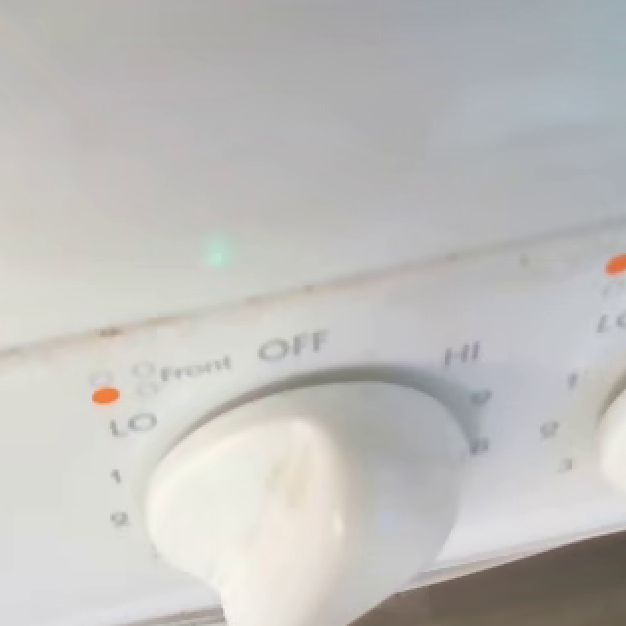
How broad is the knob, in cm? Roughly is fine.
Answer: Roughly 5 cm.
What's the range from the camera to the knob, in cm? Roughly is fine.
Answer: I'd estimate 16 cm.
